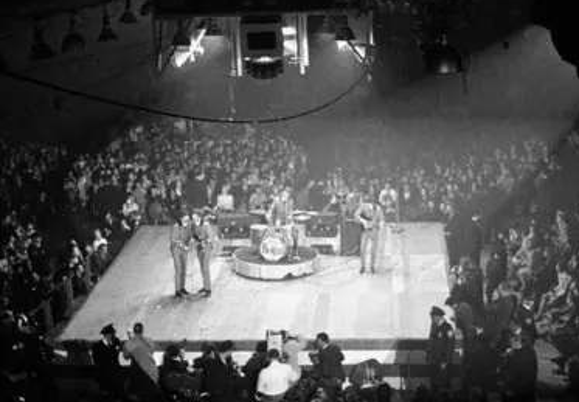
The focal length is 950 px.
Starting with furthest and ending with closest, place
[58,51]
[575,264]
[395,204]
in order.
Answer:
[58,51] → [395,204] → [575,264]

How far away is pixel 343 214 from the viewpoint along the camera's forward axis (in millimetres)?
14816

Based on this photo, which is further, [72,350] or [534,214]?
[534,214]

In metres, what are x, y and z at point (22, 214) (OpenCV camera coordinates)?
(-4.20, 0.22, 14.85)

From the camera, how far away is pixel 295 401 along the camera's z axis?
7812 mm

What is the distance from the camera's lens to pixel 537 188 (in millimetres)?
15069

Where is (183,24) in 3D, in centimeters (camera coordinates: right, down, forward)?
(-153, -256, 1376)

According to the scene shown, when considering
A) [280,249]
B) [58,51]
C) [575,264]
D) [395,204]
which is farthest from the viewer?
[58,51]

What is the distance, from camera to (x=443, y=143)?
68.4 ft

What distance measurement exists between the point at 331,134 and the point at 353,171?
402cm

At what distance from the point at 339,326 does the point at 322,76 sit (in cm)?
1334

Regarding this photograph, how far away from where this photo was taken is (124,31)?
66.4ft

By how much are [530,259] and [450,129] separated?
413 inches

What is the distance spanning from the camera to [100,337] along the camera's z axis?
11.5m

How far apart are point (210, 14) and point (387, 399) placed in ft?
10.6

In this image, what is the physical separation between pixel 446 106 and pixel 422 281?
10190 millimetres

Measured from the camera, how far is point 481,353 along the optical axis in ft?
30.3

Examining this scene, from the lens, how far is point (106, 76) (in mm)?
20336

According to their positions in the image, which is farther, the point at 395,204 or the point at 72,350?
the point at 395,204

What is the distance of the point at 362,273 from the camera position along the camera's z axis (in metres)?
13.8

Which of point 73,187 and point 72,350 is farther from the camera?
point 73,187

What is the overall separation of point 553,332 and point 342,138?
1194 cm

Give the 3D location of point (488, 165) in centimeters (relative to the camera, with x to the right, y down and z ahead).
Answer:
(356, -64, 1701)
